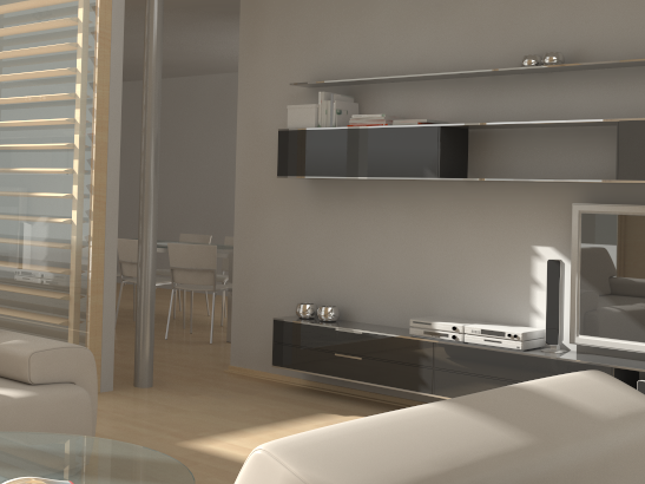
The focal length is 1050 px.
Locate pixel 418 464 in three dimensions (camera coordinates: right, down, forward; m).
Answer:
(0.16, 0.37, 1.81)

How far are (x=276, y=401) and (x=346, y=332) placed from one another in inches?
23.4

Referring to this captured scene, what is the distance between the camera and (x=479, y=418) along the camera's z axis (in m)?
2.08

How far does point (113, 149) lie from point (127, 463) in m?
3.32

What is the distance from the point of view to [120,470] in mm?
3275

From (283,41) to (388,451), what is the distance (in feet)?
17.9

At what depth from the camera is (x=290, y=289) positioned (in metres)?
6.99

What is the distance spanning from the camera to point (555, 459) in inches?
81.9

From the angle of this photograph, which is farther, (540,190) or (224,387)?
(224,387)

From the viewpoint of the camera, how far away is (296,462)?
1683 millimetres

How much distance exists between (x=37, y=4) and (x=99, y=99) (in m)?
0.71

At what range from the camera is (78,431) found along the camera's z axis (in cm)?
431

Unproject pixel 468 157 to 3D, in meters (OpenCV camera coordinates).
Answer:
(0.84, -0.49, 6.13)

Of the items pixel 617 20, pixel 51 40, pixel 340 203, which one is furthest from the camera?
pixel 340 203

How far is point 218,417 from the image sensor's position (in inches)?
231

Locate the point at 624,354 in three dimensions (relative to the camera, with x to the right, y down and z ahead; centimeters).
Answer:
(153, 57, 559)

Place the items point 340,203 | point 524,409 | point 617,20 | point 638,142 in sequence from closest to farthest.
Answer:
point 524,409 < point 638,142 < point 617,20 < point 340,203

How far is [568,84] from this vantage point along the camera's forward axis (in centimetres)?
574

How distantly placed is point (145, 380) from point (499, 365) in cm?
224

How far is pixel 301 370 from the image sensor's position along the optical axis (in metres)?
6.55

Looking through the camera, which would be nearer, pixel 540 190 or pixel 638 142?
pixel 638 142

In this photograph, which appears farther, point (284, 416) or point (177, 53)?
point (177, 53)

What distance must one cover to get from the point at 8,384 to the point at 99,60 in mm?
2580
